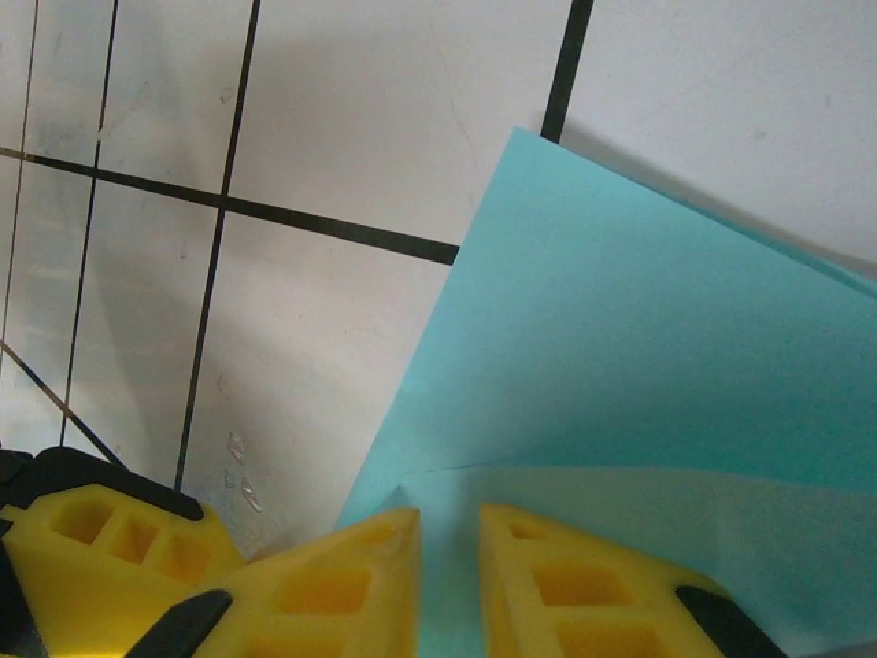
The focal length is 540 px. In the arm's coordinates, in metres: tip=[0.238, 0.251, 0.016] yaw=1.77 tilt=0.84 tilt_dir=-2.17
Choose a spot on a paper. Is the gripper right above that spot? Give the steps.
Paper: at (789, 547)
Spot straight below the gripper: (470, 527)
Gap right in the image ~ 0.050 m
Gap up in the image ~ 0.004 m
Image right, in the arm's axes = (cos(yaw), sin(yaw)) = (cos(1.77), sin(1.77)) = (-0.198, 0.980)
Image up, in the arm's axes = (-sin(yaw), cos(yaw)) = (-0.980, -0.198)
Move = gap right * image right + gap up * image up = 0.050 * (-0.198, 0.980) + 0.004 * (-0.980, -0.198) = (-0.014, 0.048) m
Target = tip + move = (0.238, 0.251) + (-0.014, 0.048) = (0.224, 0.299) m
Distance to move = sqrt((-0.014)**2 + 0.048**2) = 0.050 m
Lined up (within 0.02 m)? 0.050 >= 0.02, so no
